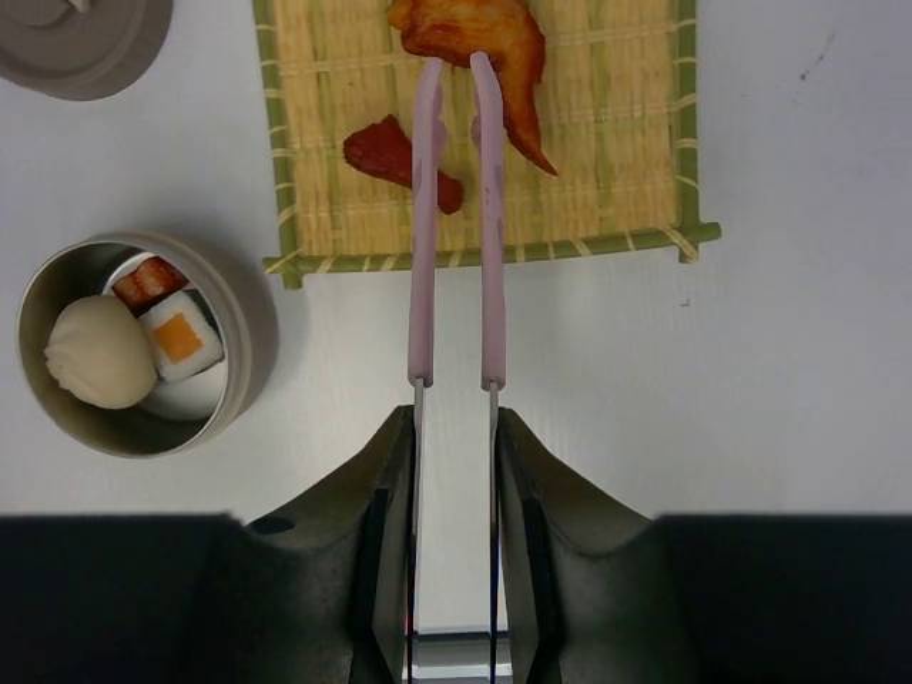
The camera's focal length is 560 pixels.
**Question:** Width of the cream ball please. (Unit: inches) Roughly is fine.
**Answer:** 2 in

